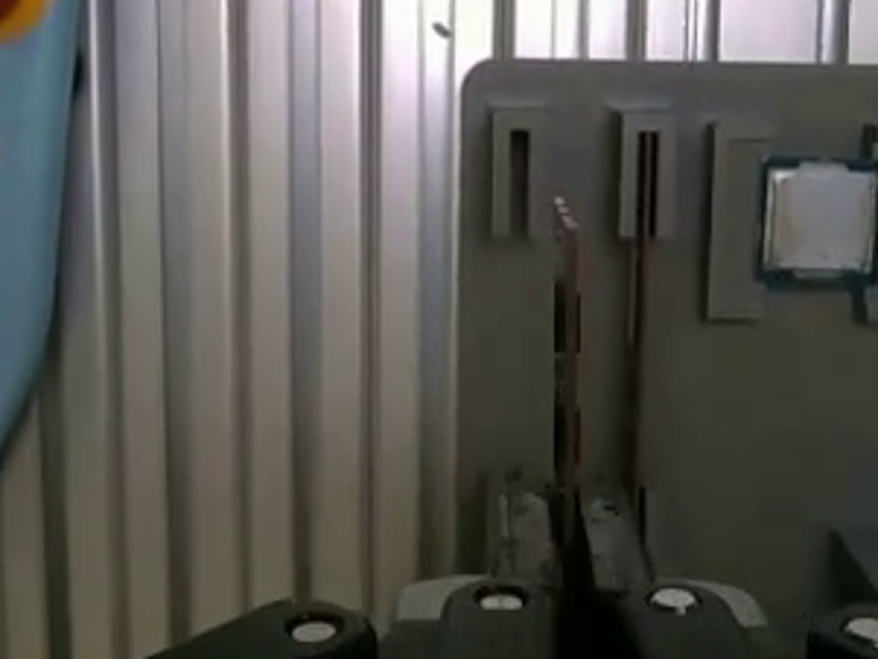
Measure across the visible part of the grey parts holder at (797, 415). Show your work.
Physical size ≈ 16.9 cm
Edges: (798, 613), (806, 68)
Apparent size = √((806 − 798)² + (613 − 68)²) = 545 px
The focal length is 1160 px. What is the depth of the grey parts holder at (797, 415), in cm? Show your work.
Distance from the camera = focal length × physical size / apparent size = 1160 × 16.9 / 545 = 36.0 cm
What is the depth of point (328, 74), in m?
0.35
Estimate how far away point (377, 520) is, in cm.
36.4
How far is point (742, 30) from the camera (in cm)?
34.6
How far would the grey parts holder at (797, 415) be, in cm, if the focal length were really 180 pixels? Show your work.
Distance from the camera = focal length × physical size / apparent size = 180 × 16.9 / 545 = 5.6 cm
